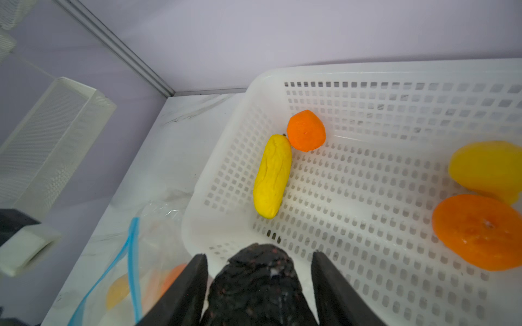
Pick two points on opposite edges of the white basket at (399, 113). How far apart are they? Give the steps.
Actual size ≈ 32.3 cm
Edges: (194, 192), (466, 192)
Apparent size = 466 − 194 = 272 px
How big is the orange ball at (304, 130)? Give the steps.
Actual size ≈ 5.8 cm
Edges: (297, 113), (313, 149)
Apparent size = √((313 − 297)² + (149 − 113)²) = 39 px
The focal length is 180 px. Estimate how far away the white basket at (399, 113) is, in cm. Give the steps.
Distance = focal length × actual size / apparent size = 180 × 32.3 / 272 = 21.4 cm
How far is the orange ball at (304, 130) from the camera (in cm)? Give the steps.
Distance = focal length × actual size / apparent size = 180 × 5.8 / 39 = 26.8 cm
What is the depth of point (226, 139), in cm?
26.9
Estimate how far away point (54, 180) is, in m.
0.374
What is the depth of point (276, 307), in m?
0.073
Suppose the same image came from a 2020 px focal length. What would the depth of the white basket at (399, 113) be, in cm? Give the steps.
Distance = focal length × actual size / apparent size = 2020 × 32.3 / 272 = 239.9 cm
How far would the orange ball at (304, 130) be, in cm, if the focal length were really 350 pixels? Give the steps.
Distance = focal length × actual size / apparent size = 350 × 5.8 / 39 = 52.1 cm
